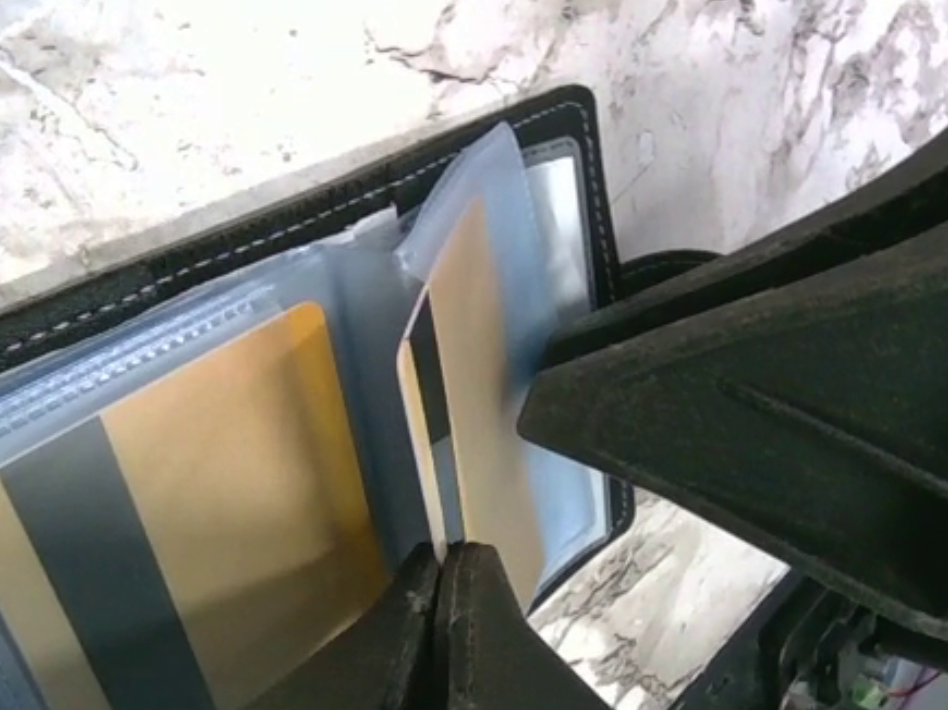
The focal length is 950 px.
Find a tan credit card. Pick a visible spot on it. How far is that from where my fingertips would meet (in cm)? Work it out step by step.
Where the fingertips would meet: at (446, 563), depth ≈ 14.9 cm
Tan credit card: at (173, 547), depth ≈ 12.1 cm
Ahead = object depth - fingertip depth = 12.1 - 14.9 = -2.8 cm
Right of the fingertips ≈ -3.4 cm
Down from the fingertips ≈ -0.5 cm
Straight-line distance = sqrt(ahead^2 + right^2 + down^2) = sqrt((-2.8)^2 + (-3.4)^2 + (-0.5)^2) = 4.4 cm
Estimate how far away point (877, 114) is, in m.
0.302
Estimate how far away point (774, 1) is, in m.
0.237
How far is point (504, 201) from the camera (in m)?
0.164
